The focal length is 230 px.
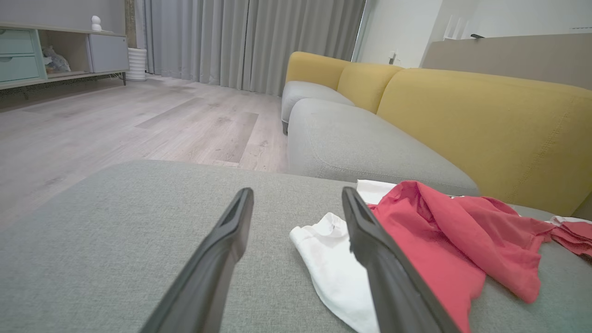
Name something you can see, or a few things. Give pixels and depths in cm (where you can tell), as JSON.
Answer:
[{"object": "wooden floor", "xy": [116, 120], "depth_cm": 145.7}, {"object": "yellow backrest", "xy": [486, 120], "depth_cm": 75.4}, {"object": "low cabinet", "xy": [27, 55]}, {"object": "grey curtains", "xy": [240, 42], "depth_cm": 313.1}]

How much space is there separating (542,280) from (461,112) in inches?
30.83

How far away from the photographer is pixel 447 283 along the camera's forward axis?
0.210 m

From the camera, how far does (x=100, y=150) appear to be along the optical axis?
3.573 feet

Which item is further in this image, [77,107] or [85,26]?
[85,26]

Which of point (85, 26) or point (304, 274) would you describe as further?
point (85, 26)

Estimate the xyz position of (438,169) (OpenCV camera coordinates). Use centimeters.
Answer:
(43.7, -2.3, 68.7)

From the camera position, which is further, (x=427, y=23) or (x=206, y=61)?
(x=206, y=61)

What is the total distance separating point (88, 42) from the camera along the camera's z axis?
1.744 m

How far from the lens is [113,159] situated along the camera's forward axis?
103.5 centimetres

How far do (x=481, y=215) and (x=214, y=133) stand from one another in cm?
155.7

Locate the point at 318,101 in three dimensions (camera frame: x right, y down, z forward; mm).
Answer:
(143, -481, 1429)

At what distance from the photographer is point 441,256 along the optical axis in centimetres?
25.8

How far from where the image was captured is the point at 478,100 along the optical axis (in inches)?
31.60

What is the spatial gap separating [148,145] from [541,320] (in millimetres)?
1502

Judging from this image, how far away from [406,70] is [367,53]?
156.6 centimetres

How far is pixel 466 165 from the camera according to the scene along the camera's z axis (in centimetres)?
79.7

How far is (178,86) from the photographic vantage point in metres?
2.770
